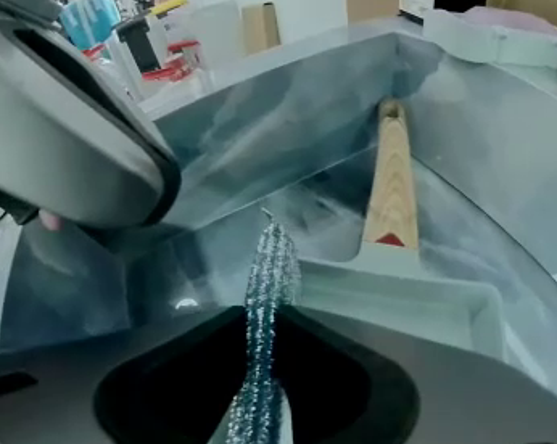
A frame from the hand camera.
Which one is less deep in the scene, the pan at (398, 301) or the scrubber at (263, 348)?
the scrubber
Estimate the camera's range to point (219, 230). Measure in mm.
240mm
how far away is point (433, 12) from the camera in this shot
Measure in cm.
13.3cm
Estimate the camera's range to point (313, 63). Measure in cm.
16.9cm
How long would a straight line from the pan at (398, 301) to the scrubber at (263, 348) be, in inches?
4.6in
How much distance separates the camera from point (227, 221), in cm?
24.6cm
